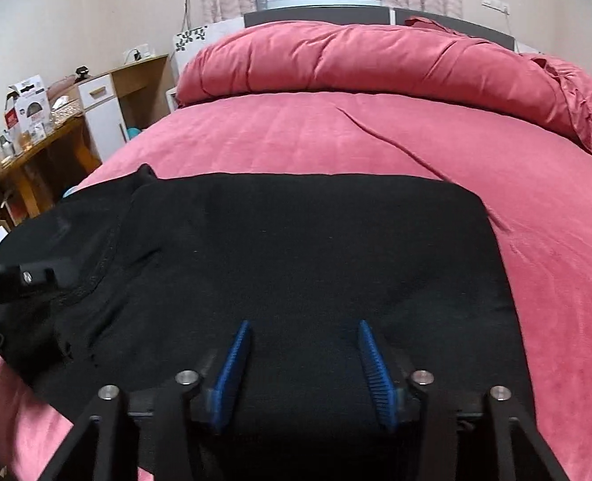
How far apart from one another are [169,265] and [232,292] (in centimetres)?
5.3

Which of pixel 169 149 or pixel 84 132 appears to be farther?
pixel 84 132

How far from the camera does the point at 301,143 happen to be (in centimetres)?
33.0

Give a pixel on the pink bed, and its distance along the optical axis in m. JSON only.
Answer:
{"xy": [394, 142], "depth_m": 0.306}

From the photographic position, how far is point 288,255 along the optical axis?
0.147 meters

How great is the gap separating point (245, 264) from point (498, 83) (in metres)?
0.712

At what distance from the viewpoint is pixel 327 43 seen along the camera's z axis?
53.2 centimetres

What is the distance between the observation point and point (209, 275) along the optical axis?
0.151 metres

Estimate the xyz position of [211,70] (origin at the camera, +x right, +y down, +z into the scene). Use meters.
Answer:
(-0.225, -0.450, 0.599)

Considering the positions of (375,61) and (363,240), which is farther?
(375,61)

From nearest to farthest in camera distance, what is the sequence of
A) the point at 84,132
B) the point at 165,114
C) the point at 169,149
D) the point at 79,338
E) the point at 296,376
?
1. the point at 296,376
2. the point at 79,338
3. the point at 169,149
4. the point at 84,132
5. the point at 165,114

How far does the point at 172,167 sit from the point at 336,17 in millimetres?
1690

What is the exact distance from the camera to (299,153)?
30.7cm

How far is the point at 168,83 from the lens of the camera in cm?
176.5

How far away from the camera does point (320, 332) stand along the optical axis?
12.0 cm

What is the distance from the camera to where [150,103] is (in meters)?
1.858

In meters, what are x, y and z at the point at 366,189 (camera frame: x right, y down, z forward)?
(0.041, -0.030, 0.156)

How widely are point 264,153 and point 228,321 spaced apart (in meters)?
0.237
